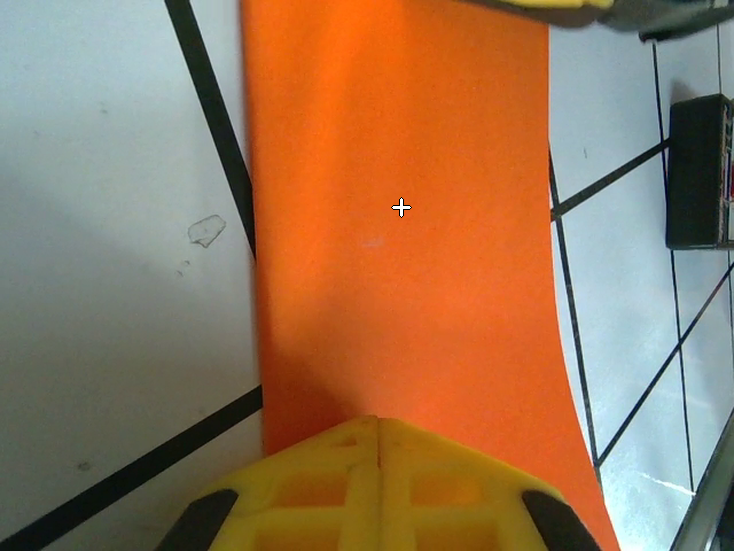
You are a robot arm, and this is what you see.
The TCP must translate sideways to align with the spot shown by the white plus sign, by 0.7 centimetres to the right.
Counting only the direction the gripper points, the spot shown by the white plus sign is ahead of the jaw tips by 2.7 centimetres.
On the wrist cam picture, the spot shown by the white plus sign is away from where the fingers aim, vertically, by 4.2 centimetres up.
